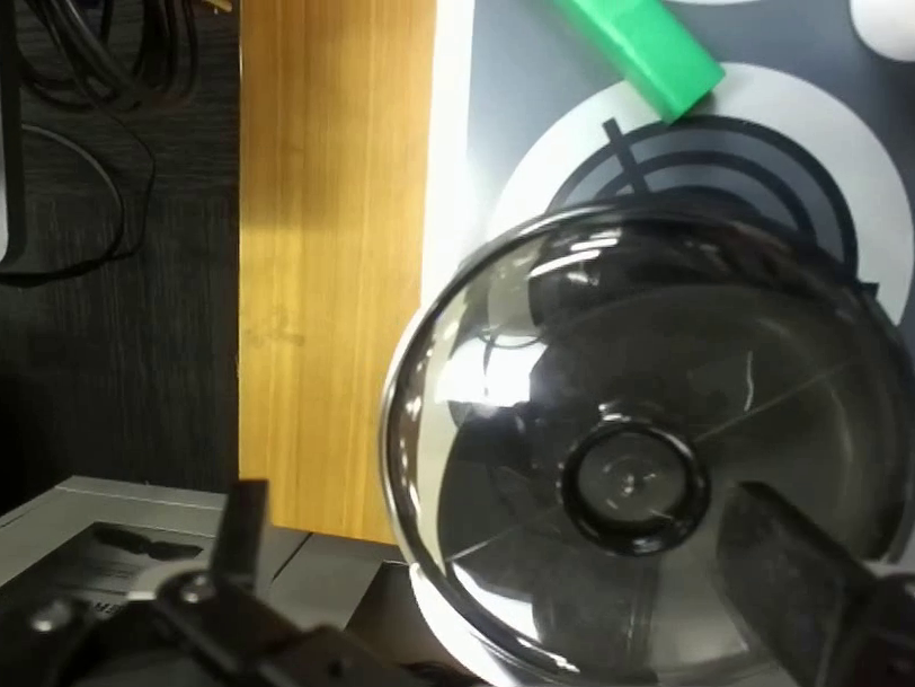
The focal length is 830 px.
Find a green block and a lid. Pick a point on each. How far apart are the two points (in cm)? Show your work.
Green block: at (664, 63), depth: about 20.7 cm
Lid: at (654, 357), depth: about 17.5 cm
Gap in the image plane: about 7.7 cm
Depth gap = 20.7 - 17.5 = 3.2 cm
Straight-line distance = sqrt(gap in the image plane^2 + depth gap^2) = sqrt(7.7^2 + 3.2^2) = 8.3 cm
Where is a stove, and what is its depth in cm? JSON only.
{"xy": [899, 159], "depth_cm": 22.0}
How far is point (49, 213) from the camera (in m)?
1.244
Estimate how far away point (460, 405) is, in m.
0.192
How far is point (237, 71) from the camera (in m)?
1.122
